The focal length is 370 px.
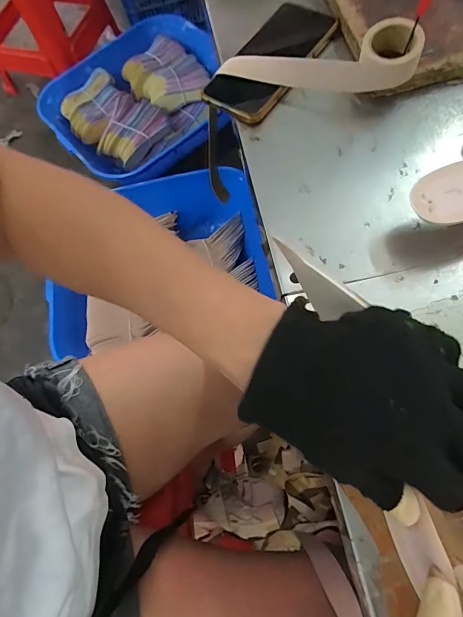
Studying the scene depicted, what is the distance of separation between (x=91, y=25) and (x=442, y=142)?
1610mm

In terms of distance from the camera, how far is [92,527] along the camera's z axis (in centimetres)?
31.5

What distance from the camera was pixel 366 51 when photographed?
33.1 cm

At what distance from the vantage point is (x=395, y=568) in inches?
9.04

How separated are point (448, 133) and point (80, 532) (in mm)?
477

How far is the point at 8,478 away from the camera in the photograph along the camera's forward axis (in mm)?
225

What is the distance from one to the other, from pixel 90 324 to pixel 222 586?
2.596 feet

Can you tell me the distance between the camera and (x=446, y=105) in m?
0.353

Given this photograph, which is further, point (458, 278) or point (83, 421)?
point (83, 421)

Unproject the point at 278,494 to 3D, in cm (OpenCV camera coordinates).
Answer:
(8.3, 33.2, 65.4)

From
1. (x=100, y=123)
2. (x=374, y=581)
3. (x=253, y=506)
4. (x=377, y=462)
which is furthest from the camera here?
(x=100, y=123)

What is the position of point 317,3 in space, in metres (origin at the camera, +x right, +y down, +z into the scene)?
(0.099, -0.352, 0.423)

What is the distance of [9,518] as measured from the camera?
0.219 meters

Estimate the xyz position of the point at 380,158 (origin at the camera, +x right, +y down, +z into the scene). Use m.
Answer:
(0.138, -0.139, 0.339)

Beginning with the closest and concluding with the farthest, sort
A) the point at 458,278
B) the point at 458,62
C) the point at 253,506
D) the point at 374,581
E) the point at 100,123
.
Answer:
1. the point at 374,581
2. the point at 458,278
3. the point at 458,62
4. the point at 253,506
5. the point at 100,123

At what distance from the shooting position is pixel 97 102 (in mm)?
1230

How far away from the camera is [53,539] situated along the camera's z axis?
0.262 m

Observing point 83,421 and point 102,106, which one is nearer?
point 83,421

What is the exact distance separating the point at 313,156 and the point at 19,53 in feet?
4.954

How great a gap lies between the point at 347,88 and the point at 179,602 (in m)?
0.520

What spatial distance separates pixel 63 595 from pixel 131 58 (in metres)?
1.491

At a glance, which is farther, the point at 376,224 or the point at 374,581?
the point at 376,224

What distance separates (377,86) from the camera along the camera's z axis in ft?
1.134
